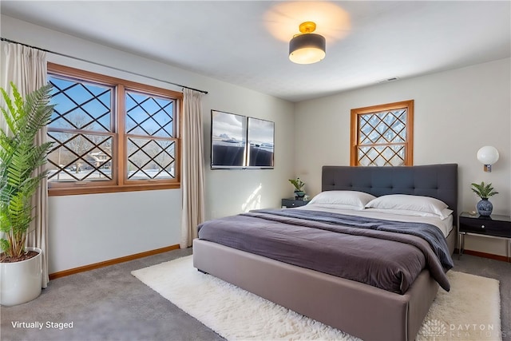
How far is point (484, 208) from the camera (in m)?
3.342
